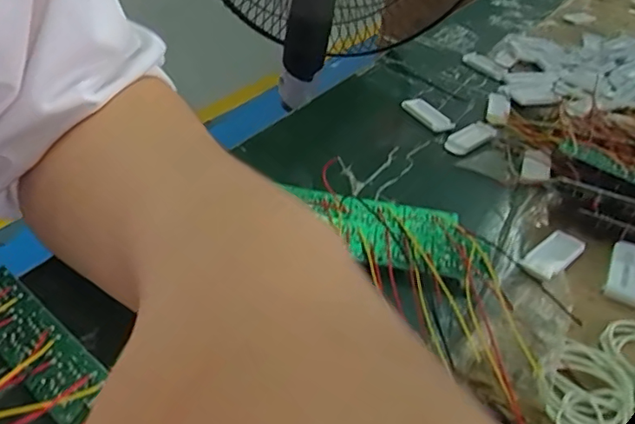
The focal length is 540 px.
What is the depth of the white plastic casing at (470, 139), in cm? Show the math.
Opposite edges: (447, 151), (491, 125)
Physical span ≈ 4.5 cm
Span in the image = √((491 − 447)² + (151 − 125)²) = 51 px
Distance from the camera = focal length × physical span / span in the image = 540 × 4.5 / 51 = 47.6 cm
